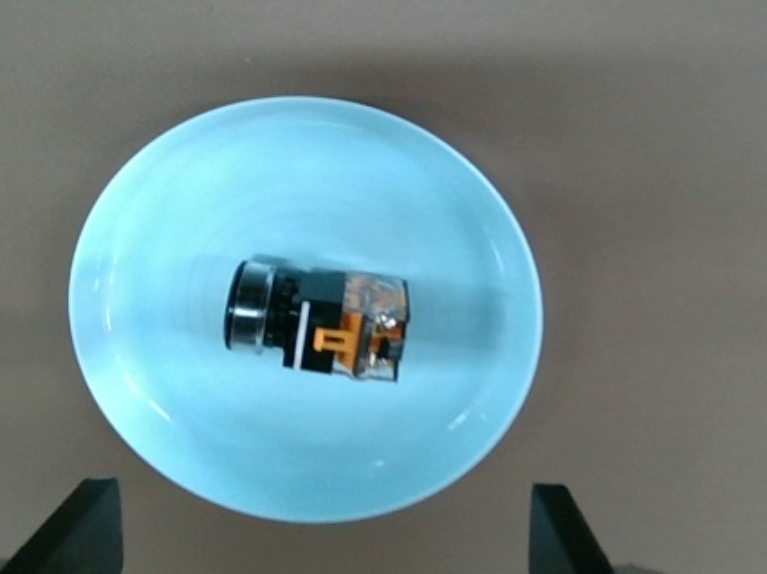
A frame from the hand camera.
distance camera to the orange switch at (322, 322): 25.4 centimeters
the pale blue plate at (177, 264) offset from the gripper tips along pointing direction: 12.4 centimeters
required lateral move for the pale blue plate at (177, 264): left
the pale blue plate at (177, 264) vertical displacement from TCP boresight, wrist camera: up 3.9 centimeters
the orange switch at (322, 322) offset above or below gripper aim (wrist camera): up 2.2 centimeters
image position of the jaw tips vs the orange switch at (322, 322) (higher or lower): lower
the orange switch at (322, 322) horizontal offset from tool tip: left 0.9 centimeters
